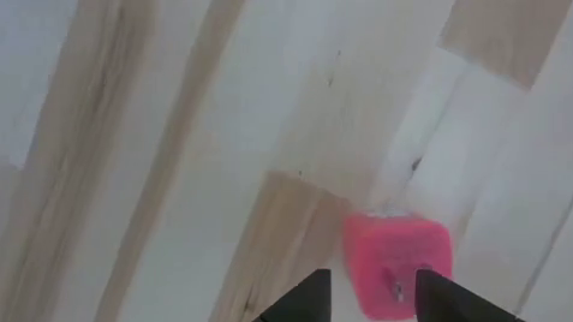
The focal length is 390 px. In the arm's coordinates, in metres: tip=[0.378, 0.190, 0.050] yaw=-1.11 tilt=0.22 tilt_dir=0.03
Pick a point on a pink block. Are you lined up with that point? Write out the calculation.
Pink block: at (397, 264)
Going straight down, the gripper lands at: (363, 260)
Offset right in the image ≈ 0.012 m
Offset up in the image ≈ -0.001 m
Image right, in the arm's axes = (cos(yaw), sin(yaw)) = (cos(-1.11), sin(-1.11)) = (0.445, -0.896)
Image up, in the arm's axes = (-sin(yaw), cos(yaw)) = (0.896, 0.445)
Move = offset right × image right + offset up × image up = 0.012 × (0.445, -0.896) + (-0.001) × (0.896, 0.445) = (0.004, -0.011) m
New position = tip + move = (0.378, 0.190) + (0.004, -0.011) = (0.382, 0.179) m
Distance to move = √(0.004² + (-0.011)²) = 0.012 m
Lined up (within 0.02 m)? 0.012 < 0.02, so yes
